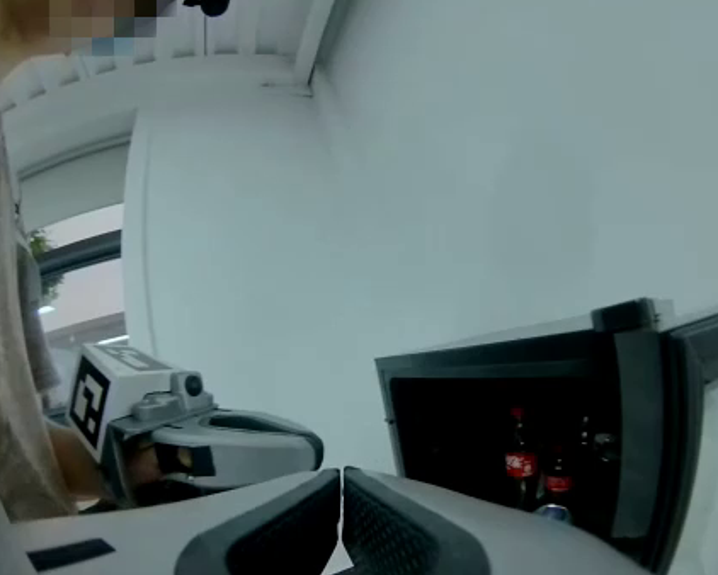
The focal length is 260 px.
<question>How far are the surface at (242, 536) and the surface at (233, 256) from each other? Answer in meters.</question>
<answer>Around 1.061 m.</answer>
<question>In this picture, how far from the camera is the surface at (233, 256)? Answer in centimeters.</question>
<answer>Around 97.3 cm.</answer>
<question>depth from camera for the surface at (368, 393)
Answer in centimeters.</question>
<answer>Around 97.6 cm.</answer>
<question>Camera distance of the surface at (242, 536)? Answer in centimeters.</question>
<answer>Around 4.2 cm.</answer>
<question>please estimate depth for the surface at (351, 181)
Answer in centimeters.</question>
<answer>Around 113.9 cm.</answer>
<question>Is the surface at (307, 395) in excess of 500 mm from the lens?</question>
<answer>Yes.</answer>
